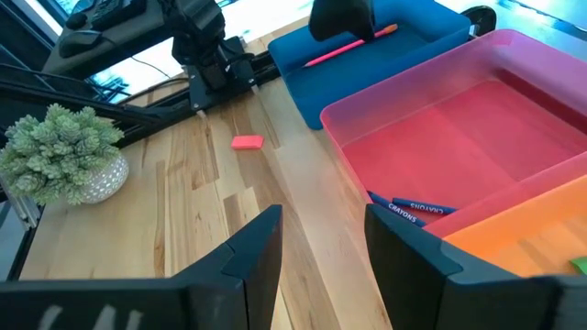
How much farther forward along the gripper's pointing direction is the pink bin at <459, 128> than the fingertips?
Roughly 265 mm.
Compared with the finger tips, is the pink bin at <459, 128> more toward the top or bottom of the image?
Top.
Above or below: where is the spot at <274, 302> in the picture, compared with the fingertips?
Below.
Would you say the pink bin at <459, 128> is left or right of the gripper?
right
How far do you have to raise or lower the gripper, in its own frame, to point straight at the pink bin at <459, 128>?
Down by 30 mm.
